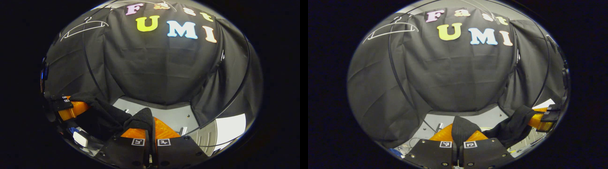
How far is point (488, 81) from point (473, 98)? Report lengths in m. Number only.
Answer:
0.336
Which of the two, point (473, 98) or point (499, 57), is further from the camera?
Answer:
point (473, 98)
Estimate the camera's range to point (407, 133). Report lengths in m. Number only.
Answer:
0.656
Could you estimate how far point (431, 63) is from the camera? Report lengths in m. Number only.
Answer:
0.782
